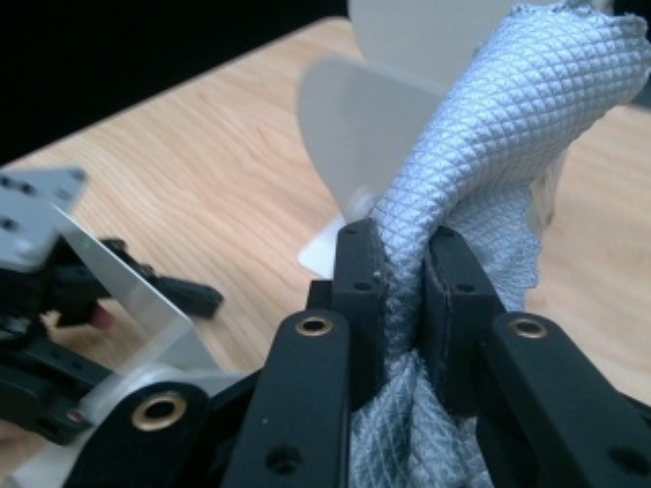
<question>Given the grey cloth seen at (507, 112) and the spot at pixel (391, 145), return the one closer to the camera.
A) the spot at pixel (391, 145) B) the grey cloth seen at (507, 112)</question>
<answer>B</answer>
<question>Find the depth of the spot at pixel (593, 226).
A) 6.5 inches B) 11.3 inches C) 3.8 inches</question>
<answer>B</answer>
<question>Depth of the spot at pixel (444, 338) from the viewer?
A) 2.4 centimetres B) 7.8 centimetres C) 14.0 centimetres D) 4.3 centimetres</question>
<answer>B</answer>
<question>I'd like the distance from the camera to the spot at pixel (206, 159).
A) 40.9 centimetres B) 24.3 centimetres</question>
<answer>A</answer>
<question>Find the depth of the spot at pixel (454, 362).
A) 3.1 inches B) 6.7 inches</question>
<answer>A</answer>
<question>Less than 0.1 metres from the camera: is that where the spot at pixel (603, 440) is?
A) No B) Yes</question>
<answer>B</answer>
